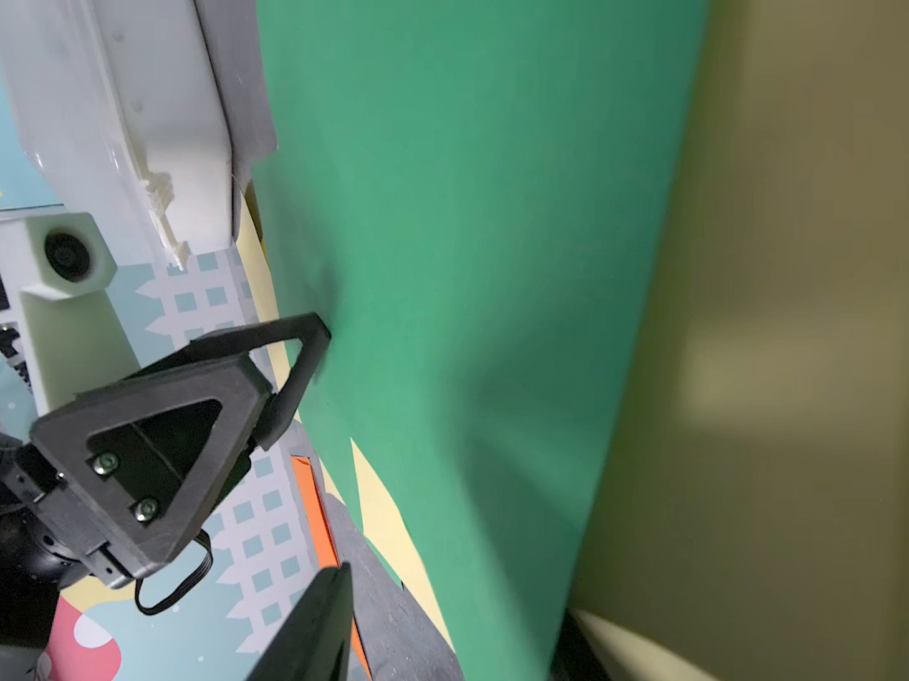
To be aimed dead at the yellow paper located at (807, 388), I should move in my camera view up.
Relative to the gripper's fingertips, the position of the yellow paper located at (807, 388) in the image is higher.
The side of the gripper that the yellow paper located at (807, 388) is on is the right.
